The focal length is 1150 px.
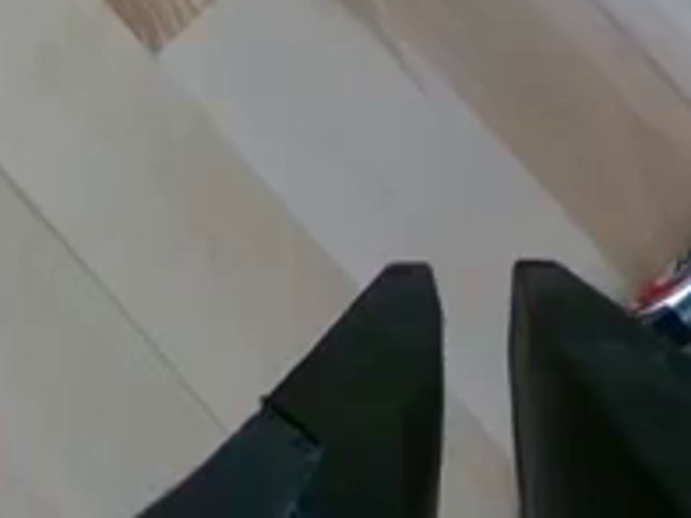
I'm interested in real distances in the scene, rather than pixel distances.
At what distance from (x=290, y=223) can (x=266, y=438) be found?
0.179 metres

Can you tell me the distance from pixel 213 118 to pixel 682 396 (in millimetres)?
186

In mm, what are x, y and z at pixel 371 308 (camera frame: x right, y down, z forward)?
(2, 4, 95)

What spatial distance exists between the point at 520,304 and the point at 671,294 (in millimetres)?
131

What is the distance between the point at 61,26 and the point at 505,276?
113 millimetres

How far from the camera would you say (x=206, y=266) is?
25.7cm

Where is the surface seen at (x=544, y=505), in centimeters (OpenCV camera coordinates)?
(1.7, 2.0, 9.9)

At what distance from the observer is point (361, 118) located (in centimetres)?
24.7

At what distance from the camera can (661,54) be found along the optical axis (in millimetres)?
234

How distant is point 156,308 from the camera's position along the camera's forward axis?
0.854 ft

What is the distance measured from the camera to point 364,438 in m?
0.074

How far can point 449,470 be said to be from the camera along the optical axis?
0.830ft

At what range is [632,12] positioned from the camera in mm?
234

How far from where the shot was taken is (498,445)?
9.85 inches

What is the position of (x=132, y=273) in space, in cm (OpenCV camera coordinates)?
(-4.8, 0.3, 26.0)

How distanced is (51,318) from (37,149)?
38 mm

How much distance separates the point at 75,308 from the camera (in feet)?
0.865
